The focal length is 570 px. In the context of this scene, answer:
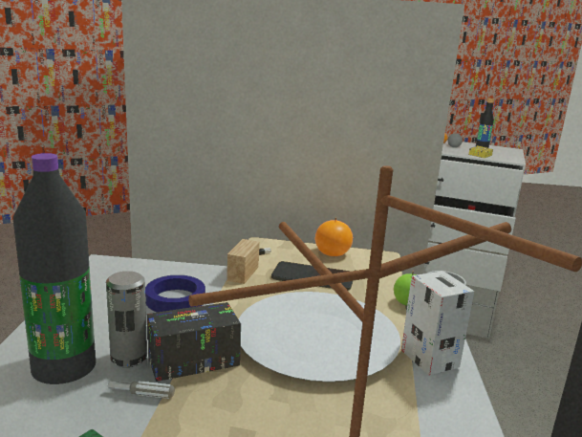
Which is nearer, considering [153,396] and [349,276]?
[349,276]

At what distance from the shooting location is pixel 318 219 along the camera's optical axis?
140.6 cm

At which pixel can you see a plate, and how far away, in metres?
[313,337], 0.922 metres

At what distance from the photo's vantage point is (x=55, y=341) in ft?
2.50

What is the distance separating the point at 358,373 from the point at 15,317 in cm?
247.5

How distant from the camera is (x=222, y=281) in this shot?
1101 mm

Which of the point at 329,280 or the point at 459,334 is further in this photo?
the point at 459,334

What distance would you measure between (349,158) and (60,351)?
2.629 feet

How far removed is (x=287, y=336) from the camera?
920 mm

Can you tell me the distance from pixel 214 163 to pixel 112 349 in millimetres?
647

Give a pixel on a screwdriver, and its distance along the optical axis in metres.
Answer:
(145, 388), 0.760 metres

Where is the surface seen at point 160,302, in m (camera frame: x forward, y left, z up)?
(0.969, 0.223, -0.143)

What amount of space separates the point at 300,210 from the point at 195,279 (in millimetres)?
426

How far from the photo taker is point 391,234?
4.611ft

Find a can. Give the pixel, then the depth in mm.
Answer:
(126,318), 795 mm

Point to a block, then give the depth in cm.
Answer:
(243, 261), 107.7 cm

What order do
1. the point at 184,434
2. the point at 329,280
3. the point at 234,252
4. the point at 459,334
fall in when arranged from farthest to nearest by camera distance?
the point at 234,252, the point at 459,334, the point at 184,434, the point at 329,280

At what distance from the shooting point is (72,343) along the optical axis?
772mm

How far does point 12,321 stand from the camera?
8.490ft

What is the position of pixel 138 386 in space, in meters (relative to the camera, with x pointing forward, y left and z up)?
(0.760, 0.205, -0.225)

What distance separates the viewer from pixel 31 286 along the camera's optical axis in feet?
2.41
